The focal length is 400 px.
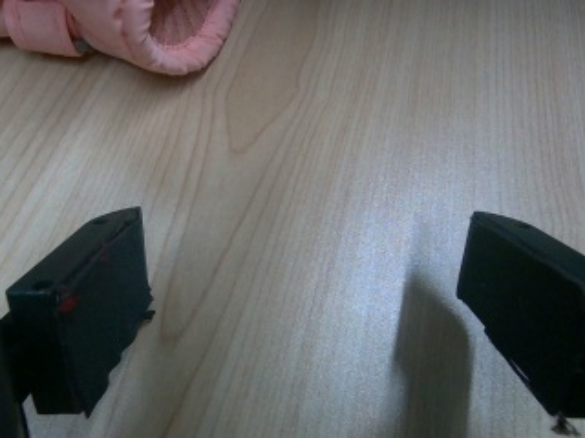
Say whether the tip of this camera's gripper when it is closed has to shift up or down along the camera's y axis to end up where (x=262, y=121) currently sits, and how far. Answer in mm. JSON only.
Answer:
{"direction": "up", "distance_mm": 38}

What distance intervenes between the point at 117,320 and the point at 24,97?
9.7cm

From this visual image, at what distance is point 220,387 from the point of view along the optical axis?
3.57 inches

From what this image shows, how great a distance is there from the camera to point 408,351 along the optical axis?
0.322ft

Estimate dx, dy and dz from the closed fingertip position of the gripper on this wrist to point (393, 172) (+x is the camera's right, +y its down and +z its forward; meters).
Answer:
(0.028, -0.021, 0.010)

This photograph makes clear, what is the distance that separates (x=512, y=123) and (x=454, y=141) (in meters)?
0.023

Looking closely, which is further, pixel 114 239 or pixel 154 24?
pixel 154 24

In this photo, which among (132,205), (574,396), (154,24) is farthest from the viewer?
(154,24)

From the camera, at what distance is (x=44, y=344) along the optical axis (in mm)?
58

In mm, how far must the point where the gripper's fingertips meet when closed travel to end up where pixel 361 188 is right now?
24

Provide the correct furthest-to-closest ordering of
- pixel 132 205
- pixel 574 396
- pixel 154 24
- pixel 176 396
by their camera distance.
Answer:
pixel 154 24, pixel 132 205, pixel 176 396, pixel 574 396

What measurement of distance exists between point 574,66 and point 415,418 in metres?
0.139

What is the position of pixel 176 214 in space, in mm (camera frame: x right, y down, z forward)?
(-33, -1, 110)

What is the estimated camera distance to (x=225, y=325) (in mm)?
97

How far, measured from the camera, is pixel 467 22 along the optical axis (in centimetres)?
15.9

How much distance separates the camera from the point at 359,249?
0.360ft

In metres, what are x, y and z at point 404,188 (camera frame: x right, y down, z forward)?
(0.033, -0.009, 0.120)

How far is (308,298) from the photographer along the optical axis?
0.102m

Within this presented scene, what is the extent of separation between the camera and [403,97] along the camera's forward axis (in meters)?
0.137

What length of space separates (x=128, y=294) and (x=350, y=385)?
0.179ft

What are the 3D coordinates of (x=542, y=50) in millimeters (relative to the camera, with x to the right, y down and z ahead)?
(93, -64, 154)

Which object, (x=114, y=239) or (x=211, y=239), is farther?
(x=211, y=239)

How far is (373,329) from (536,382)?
36 millimetres

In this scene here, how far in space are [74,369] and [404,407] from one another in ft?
0.233

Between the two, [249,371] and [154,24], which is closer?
[249,371]

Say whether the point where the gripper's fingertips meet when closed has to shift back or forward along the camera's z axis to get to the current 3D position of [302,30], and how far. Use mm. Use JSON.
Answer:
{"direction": "forward", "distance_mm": 37}

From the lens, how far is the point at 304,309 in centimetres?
10.1
